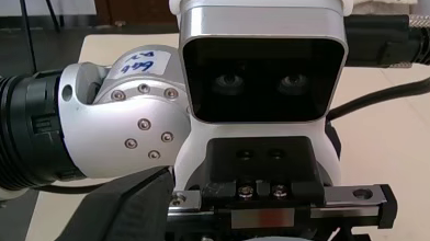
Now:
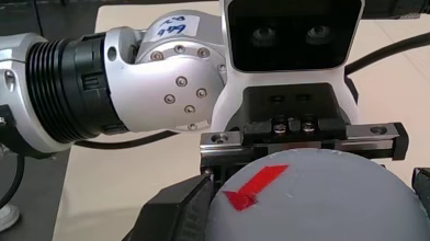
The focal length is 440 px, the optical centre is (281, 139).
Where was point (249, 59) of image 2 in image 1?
[212, 109]
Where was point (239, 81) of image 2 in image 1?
[203, 132]
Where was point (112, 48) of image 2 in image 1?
[68, 87]
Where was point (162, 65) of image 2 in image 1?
[123, 106]
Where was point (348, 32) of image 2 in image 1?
[329, 81]
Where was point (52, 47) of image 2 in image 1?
[1, 85]
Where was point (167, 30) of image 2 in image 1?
[132, 66]
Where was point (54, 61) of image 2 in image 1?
[2, 101]
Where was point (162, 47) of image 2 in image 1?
[125, 86]
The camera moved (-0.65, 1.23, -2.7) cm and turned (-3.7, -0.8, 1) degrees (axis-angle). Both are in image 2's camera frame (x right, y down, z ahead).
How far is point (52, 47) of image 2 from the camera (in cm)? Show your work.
Match in image 1: (1, 85)
Lens distortion: small
With the camera's turn undone = (1, 85) rotated by (3.7, 0.8, -1) degrees = (6, 61)
Shift in x = 6 − 52 = -46 px
Pixels from centre = 6 − 281 = -275 px
Depth = (focal length × move right − pixels from centre × move ahead) / shift = (440 × (-0.65) − (-275) × (-2.7)) / (-46) = (-286 − 742.5) / (-46) = -1028.5 / (-46) = 22.4 cm
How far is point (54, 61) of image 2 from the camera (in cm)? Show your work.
Match in image 1: (2, 101)
Lens distortion: small
With the camera's turn undone = (2, 101) rotated by (3.7, 0.8, -1) degrees = (8, 77)
Shift in x = 8 − 54 = -46 px
Pixels from centre = 8 − 281 = -273 px
Depth = (focal length × move right − pixels from centre × move ahead) / shift = (440 × (-0.65) − (-273) × (-2.7)) / (-46) = (-286 − 737.1) / (-46) = -1023.1 / (-46) = 22.2 cm
